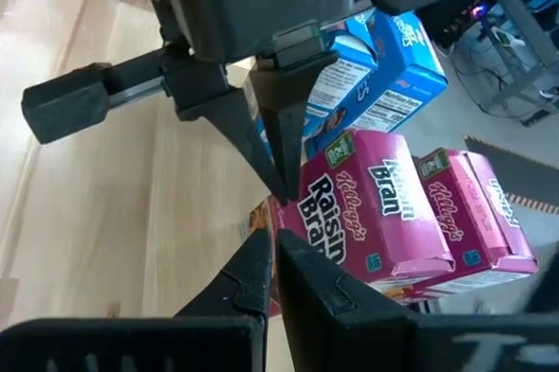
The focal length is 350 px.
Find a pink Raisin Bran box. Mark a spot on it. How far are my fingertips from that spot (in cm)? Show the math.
Where the fingertips would meet: pixel (279, 246), depth ≈ 10.9 cm
Pink Raisin Bran box: pixel (485, 236), depth ≈ 17.3 cm
Forward = object depth - fingertip depth = 17.3 - 10.9 = 6.4 cm
Right of the fingertips ≈ 11.1 cm
Down from the fingertips ≈ 0.6 cm
Straight-line distance = √(forward² + right² + down²) = √(6.4² + 11.1² + 0.6²) = 12.8 cm
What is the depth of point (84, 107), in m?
0.132
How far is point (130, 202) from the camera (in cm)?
28.0
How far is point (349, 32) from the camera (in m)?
0.204
